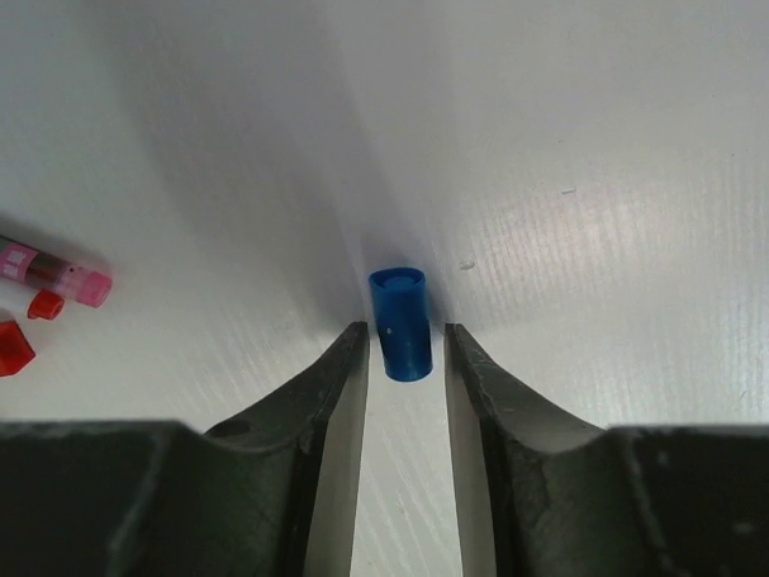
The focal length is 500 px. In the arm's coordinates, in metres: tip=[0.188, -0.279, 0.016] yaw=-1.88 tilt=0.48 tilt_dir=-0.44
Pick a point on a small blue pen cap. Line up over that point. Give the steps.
Small blue pen cap: pixel (400, 313)
Going straight down, the gripper lands at: (401, 335)
Offset right in the image ≈ 0.000 m
Offset up in the image ≈ 0.011 m
Image right, in the arm's axes = (cos(yaw), sin(yaw)) = (cos(-1.88), sin(-1.88)) = (-0.304, -0.953)
Image up, in the arm's axes = (-sin(yaw), cos(yaw)) = (0.953, -0.304)
Move = offset right × image right + offset up × image up = 0.000 × (-0.304, -0.953) + 0.011 × (0.953, -0.304) = (0.010, -0.003) m
Goal = tip + move = (0.188, -0.279) + (0.010, -0.003) = (0.198, -0.282) m
Distance to move = √(0.010² + (-0.003)²) = 0.010 m
Lined up to begin with (within 0.02 m)? 0.010 < 0.02, so yes
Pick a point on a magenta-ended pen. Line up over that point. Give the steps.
Magenta-ended pen: pixel (58, 273)
Going straight down, the gripper lands at: (401, 335)
Offset right in the image ≈ -0.094 m
Offset up in the image ≈ 0.025 m
Image right, in the arm's axes = (cos(yaw), sin(yaw)) = (cos(-1.88), sin(-1.88)) = (-0.304, -0.953)
Image up, in the arm's axes = (-sin(yaw), cos(yaw)) = (0.953, -0.304)
Move = offset right × image right + offset up × image up = -0.094 × (-0.304, -0.953) + 0.025 × (0.953, -0.304) = (0.052, 0.082) m
Goal = tip + move = (0.188, -0.279) + (0.052, 0.082) = (0.240, -0.197) m
Distance to move = √(0.052² + 0.082²) = 0.097 m
Lined up to begin with (within 0.02 m)? 0.097 ≥ 0.02, so no
